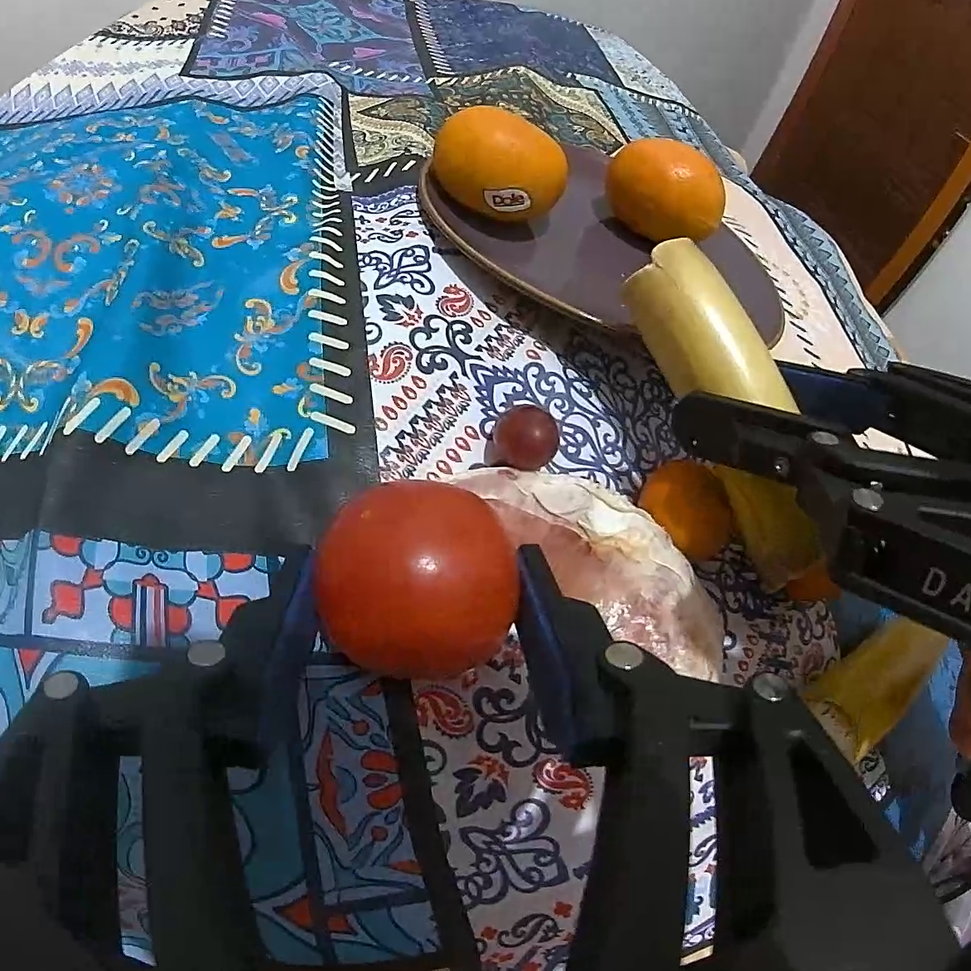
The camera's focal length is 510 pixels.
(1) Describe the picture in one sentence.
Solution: Black gripper jaws hold a round red tomato over a colourful patchwork-patterned tablecloth, with orange fruits on a dark plate, a small dark red fruit, a pale rounded object and a second gripper holding something yellow nearby.
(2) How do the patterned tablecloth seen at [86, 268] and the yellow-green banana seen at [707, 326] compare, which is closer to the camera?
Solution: the yellow-green banana
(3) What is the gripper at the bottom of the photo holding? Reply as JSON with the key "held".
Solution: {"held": "red tomato"}
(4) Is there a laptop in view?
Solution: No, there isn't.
